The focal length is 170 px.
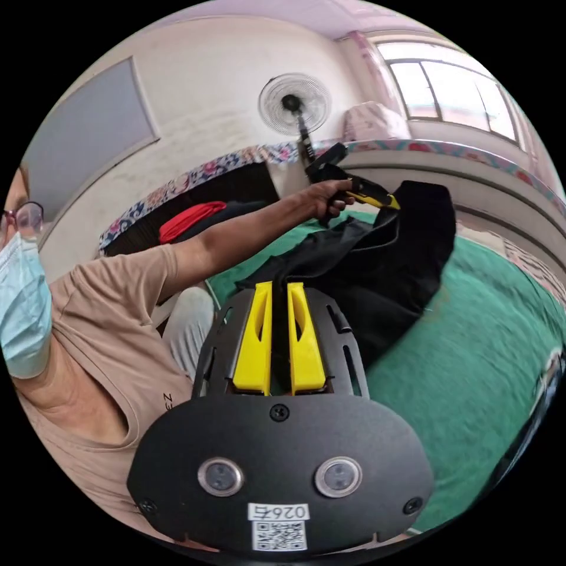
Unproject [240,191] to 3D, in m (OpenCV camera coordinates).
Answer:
(-0.419, -0.876, 1.332)

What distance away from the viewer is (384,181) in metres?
1.194

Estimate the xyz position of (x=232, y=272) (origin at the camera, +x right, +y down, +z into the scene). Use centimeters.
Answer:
(-26.9, -8.0, 80.5)

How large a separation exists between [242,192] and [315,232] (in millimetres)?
971

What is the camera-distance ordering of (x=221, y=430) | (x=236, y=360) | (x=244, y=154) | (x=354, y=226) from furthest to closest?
1. (x=244, y=154)
2. (x=354, y=226)
3. (x=236, y=360)
4. (x=221, y=430)

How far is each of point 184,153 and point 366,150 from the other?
1585mm

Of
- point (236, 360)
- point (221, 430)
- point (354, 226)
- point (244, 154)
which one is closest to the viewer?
point (221, 430)

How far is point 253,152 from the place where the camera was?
3.983ft

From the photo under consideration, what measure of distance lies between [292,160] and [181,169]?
3.644 feet

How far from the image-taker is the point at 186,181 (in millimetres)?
1038

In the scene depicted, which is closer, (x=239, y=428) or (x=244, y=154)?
(x=239, y=428)

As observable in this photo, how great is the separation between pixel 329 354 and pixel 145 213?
1.539 metres

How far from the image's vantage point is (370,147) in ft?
3.362

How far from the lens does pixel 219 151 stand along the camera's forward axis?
3.758 feet

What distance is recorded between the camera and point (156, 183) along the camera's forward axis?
97.1cm

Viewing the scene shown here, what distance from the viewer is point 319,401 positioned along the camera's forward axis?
0.156ft

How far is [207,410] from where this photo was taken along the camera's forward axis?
4.4 cm

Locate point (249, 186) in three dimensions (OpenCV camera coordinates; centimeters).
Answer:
(-34.5, -93.6, 135.4)

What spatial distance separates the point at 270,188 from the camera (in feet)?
4.824

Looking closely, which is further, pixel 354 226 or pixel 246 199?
pixel 246 199

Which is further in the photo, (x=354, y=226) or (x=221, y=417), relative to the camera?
(x=354, y=226)

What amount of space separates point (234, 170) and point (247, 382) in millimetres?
1630

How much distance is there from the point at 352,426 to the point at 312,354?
0.036 metres
